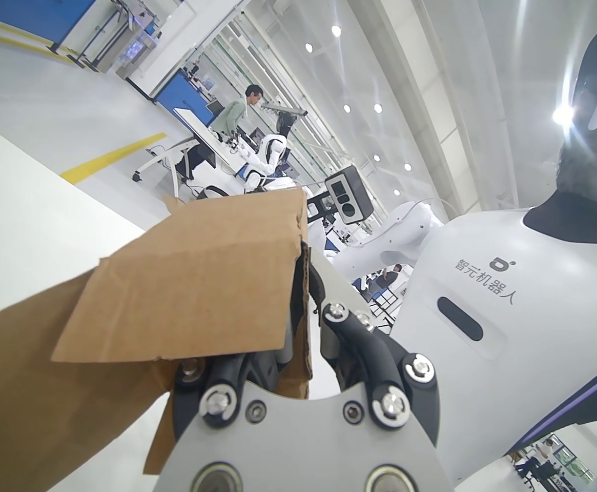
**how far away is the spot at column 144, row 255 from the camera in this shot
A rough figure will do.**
0.09 m

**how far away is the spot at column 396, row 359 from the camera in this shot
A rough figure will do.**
0.08 m

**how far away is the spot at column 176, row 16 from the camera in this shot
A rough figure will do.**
3.99 m

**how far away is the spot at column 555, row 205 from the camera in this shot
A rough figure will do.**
0.28 m

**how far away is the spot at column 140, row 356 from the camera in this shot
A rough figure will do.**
0.07 m

